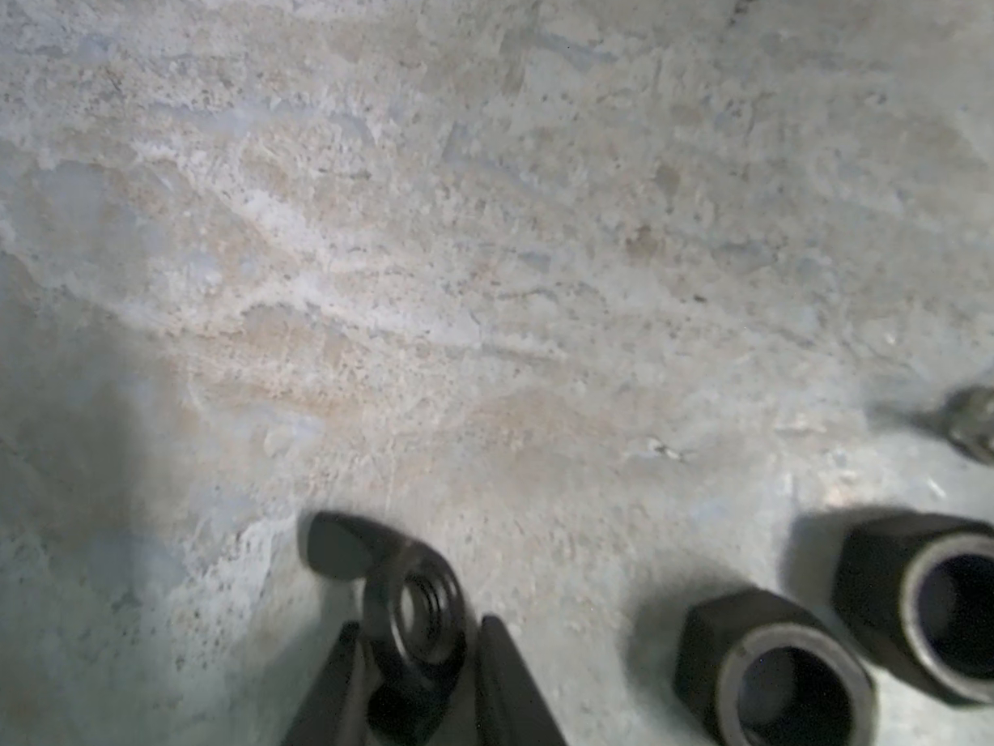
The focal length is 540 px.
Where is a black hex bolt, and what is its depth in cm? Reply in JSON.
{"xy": [771, 684], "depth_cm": 9.0}
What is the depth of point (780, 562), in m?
0.094
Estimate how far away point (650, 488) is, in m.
0.097
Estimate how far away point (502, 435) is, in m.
0.100
